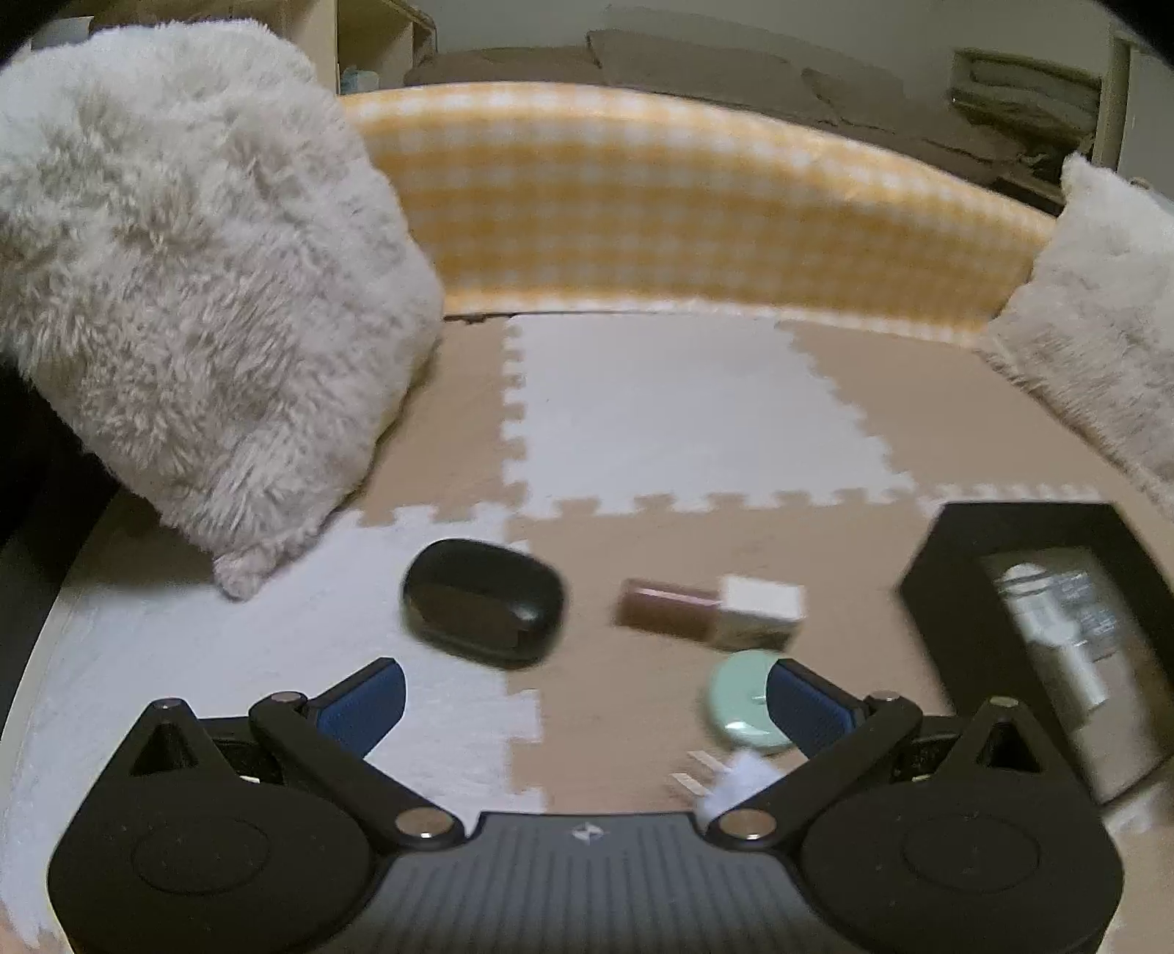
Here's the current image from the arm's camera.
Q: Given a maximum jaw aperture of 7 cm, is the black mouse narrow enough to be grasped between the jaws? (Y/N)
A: Y
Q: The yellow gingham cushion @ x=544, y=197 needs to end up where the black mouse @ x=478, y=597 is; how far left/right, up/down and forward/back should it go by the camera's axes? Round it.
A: 1 cm left, 34 cm down, 19 cm back
